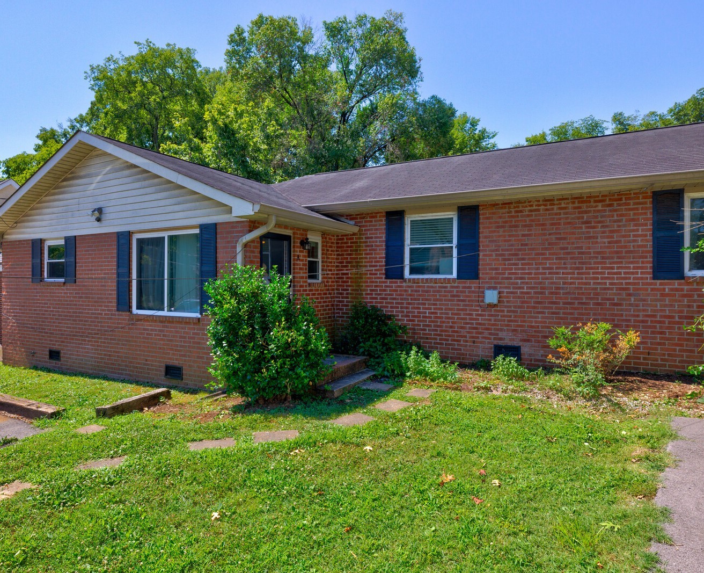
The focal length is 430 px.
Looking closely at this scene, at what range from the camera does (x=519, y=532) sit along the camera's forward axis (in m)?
2.77

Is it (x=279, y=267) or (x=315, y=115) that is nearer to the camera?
(x=279, y=267)

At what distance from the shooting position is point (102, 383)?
25.9 feet

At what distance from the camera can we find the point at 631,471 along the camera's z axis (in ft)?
11.6

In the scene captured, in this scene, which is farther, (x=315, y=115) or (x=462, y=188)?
(x=315, y=115)

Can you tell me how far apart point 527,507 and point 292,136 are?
74.9 ft

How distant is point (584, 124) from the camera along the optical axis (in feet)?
113

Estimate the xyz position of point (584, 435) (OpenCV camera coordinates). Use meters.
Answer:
(2.38, 1.53, 4.39)

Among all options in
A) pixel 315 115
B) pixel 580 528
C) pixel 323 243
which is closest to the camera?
pixel 580 528

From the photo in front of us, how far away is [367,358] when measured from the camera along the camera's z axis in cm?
785

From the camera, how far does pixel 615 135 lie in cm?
937

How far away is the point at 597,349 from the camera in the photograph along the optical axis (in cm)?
615

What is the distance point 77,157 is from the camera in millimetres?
8750

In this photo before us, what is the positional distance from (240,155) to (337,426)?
17261 millimetres

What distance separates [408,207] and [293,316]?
3509 mm

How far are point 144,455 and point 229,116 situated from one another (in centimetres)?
2095

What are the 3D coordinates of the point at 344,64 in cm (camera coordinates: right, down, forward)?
(-52, -1478, 2842)

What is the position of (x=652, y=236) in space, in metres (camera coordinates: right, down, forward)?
(4.72, -0.79, 6.71)

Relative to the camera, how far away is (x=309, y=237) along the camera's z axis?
8.55 meters

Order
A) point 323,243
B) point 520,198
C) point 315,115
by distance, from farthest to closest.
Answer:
point 315,115 > point 323,243 > point 520,198

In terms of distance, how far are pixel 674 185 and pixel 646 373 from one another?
9.61ft

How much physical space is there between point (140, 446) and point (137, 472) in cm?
71

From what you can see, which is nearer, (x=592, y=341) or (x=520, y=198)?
(x=592, y=341)
